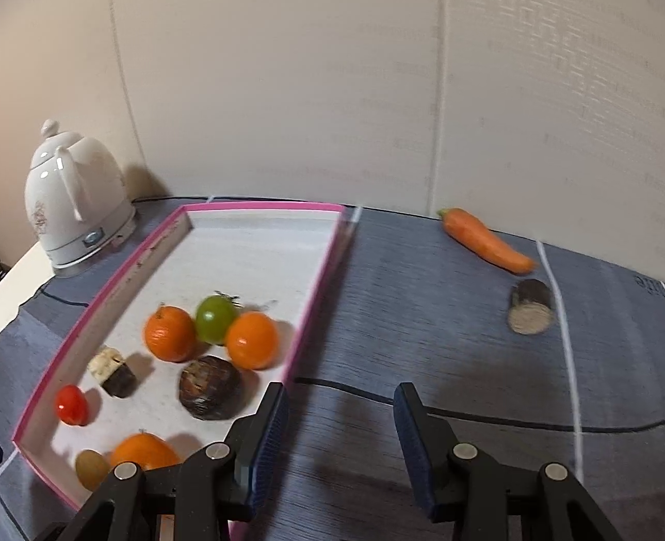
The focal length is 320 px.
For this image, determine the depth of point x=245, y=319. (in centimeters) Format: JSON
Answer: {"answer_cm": 19.0}
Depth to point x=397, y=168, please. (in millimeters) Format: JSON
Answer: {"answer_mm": 304}
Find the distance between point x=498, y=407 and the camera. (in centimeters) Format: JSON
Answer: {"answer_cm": 16.2}
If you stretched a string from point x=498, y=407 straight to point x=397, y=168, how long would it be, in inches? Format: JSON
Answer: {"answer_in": 9.3}
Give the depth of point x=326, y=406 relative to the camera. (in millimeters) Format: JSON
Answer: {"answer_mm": 173}
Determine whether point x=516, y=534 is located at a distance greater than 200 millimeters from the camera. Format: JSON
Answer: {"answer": false}
